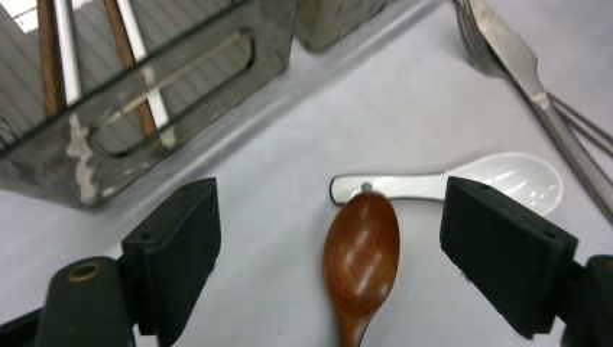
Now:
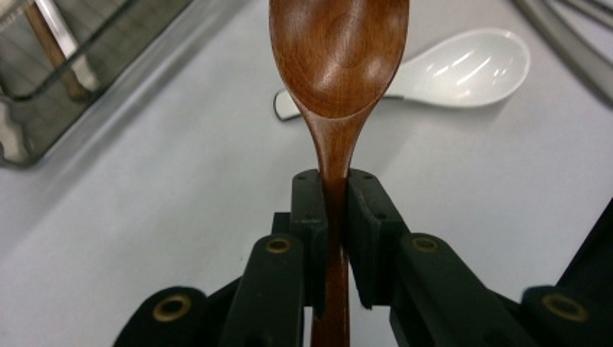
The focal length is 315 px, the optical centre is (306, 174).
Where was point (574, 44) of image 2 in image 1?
[597, 176]
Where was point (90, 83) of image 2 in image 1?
[170, 142]
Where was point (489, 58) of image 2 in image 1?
[524, 177]
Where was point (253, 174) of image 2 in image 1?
[302, 250]
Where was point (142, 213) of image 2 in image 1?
hidden
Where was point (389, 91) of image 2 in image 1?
[435, 193]
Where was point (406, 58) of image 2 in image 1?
[451, 164]
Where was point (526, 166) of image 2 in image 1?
hidden
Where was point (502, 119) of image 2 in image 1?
hidden
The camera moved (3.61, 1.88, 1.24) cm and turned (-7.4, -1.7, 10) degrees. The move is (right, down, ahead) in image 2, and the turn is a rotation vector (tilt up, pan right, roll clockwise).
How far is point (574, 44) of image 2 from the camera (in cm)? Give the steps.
Match in image 1: (597, 176)
Lens distortion: small
Corrected for the turn = (597, 176) rotated by (7.4, 1.7, -10) degrees = (612, 81)
Disparity in x = 612 - 574 = 38 px
Pixels from centre = 612 - 306 = 306 px
Depth = (focal length * move right - pixels from centre * move ahead) / disparity = (315 * 3.61 - 306 * 1.24) / 38 = (1137.15 - 379.44) / 38 = 757.71 / 38 = 19.9 cm
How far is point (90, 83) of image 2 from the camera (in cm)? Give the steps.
Match in image 1: (170, 142)
Lens distortion: small
Corrected for the turn = (170, 142) rotated by (7.4, 1.7, -10) degrees = (172, 125)
Disparity in x = 172 - 90 = 82 px
Pixels from centre = 172 - 306 = -134 px
Depth = (focal length * move right - pixels from centre * move ahead) / disparity = (315 * 3.61 - (-134) * 1.24) / 82 = (1137.15 - (-166.16)) / 82 = 1303.31 / 82 = 15.9 cm
